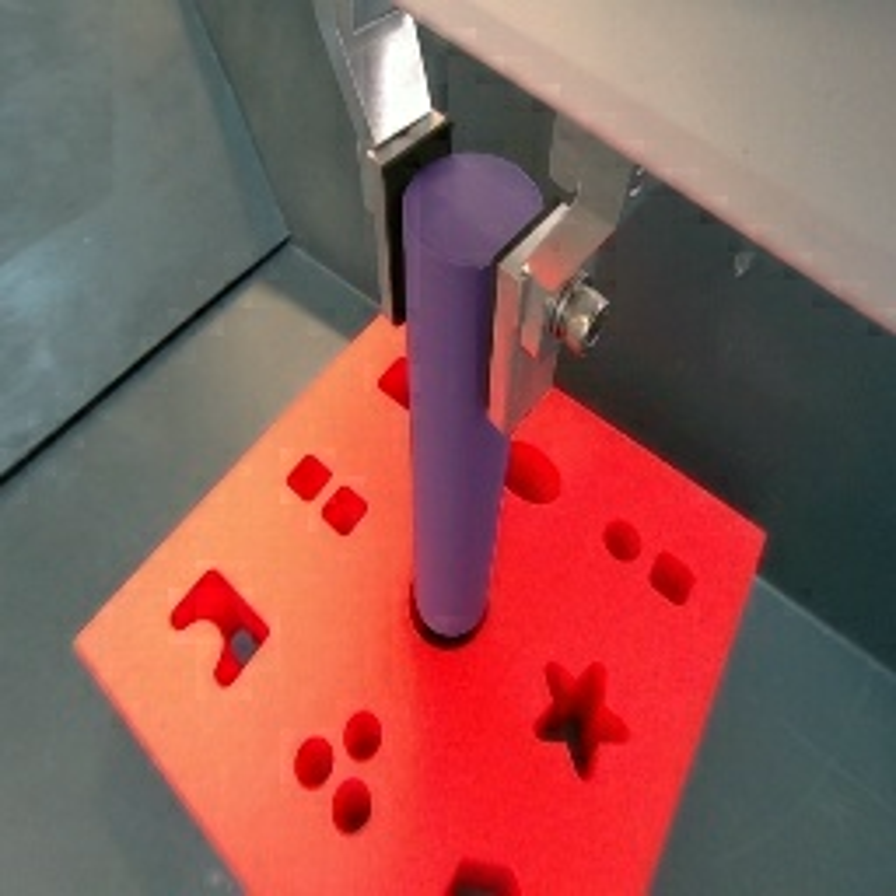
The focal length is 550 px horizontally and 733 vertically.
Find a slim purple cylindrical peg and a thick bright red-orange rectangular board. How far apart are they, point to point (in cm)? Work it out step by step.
Slim purple cylindrical peg: at (463, 211), depth ~ 12.7 cm
Thick bright red-orange rectangular board: at (306, 726), depth ~ 21.9 cm
Gap across the image ~ 13.9 cm
Depth gap = 21.9 - 12.7 = 9.2 cm
Total distance = sqrt(gap across the image**2 + depth gap**2) = sqrt(13.9**2 + 9.2**2) = 16.7 cm
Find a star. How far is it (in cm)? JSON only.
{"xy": [575, 715], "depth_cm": 25.2}
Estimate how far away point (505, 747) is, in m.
0.216
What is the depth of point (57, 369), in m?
0.353
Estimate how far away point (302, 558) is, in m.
0.256
